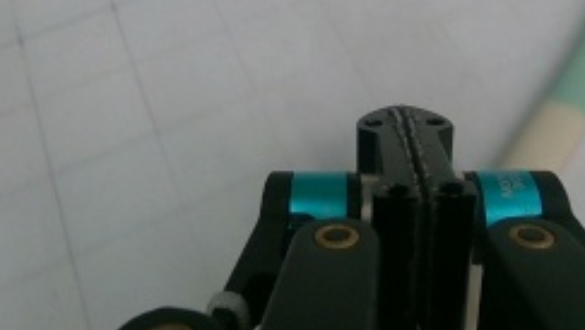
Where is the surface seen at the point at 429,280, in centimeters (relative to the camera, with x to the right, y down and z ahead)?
(2.0, 1.7, 7.7)

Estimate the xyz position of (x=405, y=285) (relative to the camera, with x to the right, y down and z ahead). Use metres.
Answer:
(0.017, 0.018, 0.077)

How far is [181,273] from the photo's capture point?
10.8 centimetres

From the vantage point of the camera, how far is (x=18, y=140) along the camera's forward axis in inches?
4.85

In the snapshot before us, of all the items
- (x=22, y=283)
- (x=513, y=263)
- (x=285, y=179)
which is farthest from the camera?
(x=22, y=283)

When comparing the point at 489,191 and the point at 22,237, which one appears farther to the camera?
the point at 22,237

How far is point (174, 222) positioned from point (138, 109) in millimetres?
29

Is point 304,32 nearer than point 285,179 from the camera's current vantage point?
No

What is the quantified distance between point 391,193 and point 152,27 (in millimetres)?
83

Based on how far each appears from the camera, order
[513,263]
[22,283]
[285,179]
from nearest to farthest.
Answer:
[513,263]
[285,179]
[22,283]

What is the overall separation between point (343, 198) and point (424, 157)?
15 millimetres

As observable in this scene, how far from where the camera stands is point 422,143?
8.6 centimetres

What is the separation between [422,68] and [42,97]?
0.089 metres

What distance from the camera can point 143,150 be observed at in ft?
0.391

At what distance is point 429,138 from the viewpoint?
8.6 cm

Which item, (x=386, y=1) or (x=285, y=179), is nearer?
(x=285, y=179)

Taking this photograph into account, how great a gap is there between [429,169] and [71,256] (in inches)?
2.96

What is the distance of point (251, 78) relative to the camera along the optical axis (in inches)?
4.85

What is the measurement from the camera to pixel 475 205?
0.240ft

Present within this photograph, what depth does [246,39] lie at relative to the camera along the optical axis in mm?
128

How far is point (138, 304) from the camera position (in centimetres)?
10.6

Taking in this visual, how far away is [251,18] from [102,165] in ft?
0.161

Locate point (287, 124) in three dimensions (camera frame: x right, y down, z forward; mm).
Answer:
(-1, -9, 118)
